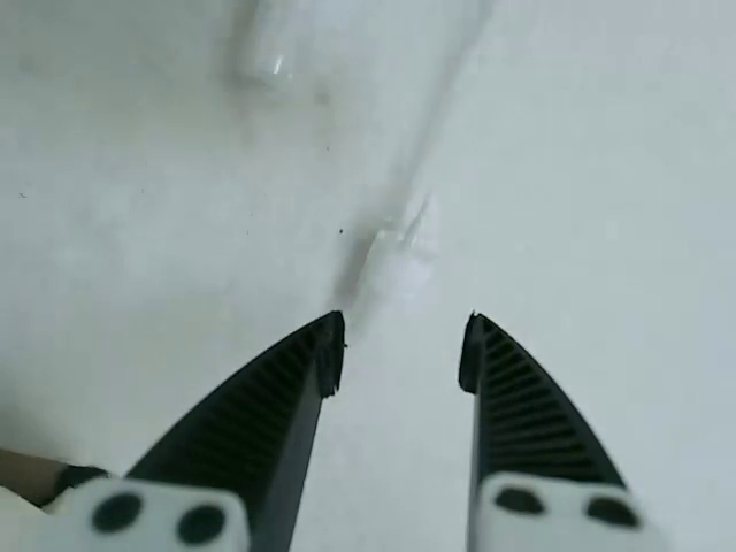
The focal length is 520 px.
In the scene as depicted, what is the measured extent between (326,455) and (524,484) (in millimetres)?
154

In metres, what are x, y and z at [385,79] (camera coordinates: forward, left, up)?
(0.178, -0.003, 0.067)

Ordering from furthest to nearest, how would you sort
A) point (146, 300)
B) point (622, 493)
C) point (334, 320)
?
1. point (146, 300)
2. point (334, 320)
3. point (622, 493)

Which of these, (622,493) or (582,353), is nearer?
(622,493)

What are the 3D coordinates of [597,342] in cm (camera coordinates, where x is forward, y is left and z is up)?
(22.1, -9.4, -2.8)

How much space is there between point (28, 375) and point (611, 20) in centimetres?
24.9

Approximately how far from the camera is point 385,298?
0.204m

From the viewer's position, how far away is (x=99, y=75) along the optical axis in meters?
0.169

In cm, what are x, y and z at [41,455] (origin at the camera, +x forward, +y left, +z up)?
(20.7, 13.4, -7.2)

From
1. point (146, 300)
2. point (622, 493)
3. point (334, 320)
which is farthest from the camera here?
point (146, 300)

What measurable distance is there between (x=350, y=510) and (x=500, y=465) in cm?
16.4

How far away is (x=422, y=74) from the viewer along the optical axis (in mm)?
179

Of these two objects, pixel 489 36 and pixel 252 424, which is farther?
pixel 489 36

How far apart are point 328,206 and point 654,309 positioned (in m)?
0.144

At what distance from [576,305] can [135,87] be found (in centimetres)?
18.3

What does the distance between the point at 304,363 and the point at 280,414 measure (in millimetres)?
18

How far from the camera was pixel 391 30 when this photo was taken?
6.80 inches

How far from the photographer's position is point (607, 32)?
0.608 ft

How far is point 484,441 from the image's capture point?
0.302 feet

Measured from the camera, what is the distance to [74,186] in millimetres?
178

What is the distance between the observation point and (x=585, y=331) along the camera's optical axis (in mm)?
219

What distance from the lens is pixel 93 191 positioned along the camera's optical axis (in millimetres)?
179

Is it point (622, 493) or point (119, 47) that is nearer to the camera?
point (622, 493)
